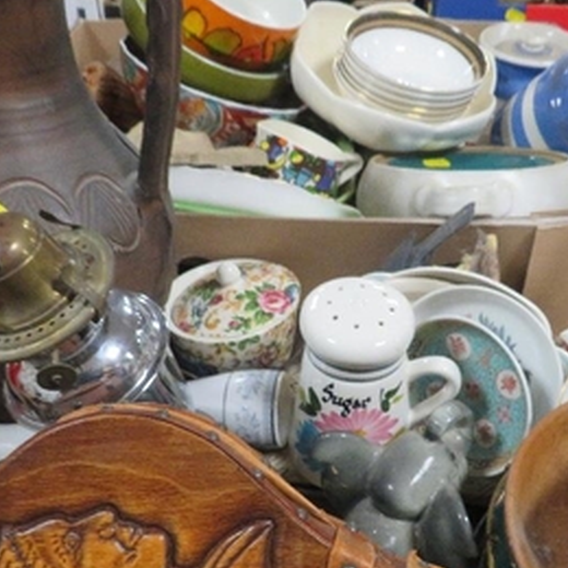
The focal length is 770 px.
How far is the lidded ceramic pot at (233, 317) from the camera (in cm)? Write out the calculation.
Endpoints: (164, 308), (299, 308)
Physical size ~ 13.2 cm
Apparent size = 299 - 164 = 135 px
Depth = focal length * physical size / apparent size = 770 * 13.2 / 135 = 75.3 cm
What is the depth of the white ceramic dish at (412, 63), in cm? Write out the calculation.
Endpoints: (350, 39), (476, 81)
Physical size ~ 17.4 cm
Apparent size = sqrt((476 - 350)**2 + (81 - 39)**2) = 133 px
Depth = focal length * physical size / apparent size = 770 * 17.4 / 133 = 100.7 cm
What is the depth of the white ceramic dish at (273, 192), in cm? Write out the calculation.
Endpoints: (170, 195), (354, 208)
Physical size ~ 21.0 cm
Apparent size = sqrt((354 - 170)**2 + (208 - 195)**2) = 184 px
Depth = focal length * physical size / apparent size = 770 * 21.0 / 184 = 87.9 cm
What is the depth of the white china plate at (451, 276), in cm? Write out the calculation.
Endpoints: (372, 273), (542, 311)
Physical size ~ 16.6 cm
Apparent size = sqrt((542 - 372)**2 + (311 - 273)**2) = 174 px
Depth = focal length * physical size / apparent size = 770 * 16.6 / 174 = 73.5 cm
